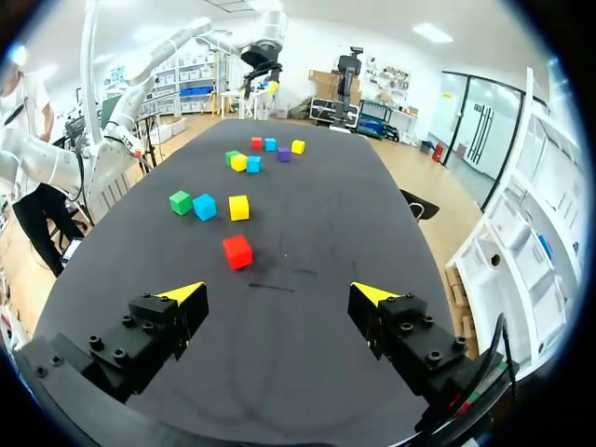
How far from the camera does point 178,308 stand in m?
0.069

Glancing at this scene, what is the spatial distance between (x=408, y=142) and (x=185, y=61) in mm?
5689

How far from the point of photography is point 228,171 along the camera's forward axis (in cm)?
45.4

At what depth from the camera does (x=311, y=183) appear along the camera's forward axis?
0.442 m

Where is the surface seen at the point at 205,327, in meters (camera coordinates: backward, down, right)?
(-0.189, 0.129, -0.092)

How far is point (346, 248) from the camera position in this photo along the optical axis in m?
0.305

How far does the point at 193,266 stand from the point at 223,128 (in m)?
0.640

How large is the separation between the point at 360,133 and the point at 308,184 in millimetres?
3910

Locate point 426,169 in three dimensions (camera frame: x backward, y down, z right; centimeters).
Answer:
(-280.8, -85.9, 253.8)

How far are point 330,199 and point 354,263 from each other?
161mm

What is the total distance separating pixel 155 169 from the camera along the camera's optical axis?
0.442 meters

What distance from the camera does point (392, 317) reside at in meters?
0.061

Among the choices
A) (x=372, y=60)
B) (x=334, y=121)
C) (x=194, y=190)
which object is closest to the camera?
(x=194, y=190)

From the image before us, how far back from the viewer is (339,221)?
1.163 ft

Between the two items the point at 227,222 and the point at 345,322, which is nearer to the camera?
the point at 345,322

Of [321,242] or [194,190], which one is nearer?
[321,242]

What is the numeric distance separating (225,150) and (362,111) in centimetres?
422.4

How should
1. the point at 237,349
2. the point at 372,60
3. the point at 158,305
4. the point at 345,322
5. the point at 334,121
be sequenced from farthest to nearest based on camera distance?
the point at 372,60
the point at 334,121
the point at 345,322
the point at 237,349
the point at 158,305

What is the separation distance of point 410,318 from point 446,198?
3.080m

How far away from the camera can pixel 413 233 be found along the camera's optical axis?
34.7 cm

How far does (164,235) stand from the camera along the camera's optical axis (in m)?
0.285

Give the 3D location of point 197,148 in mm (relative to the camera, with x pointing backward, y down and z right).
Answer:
(-555, -216, -276)
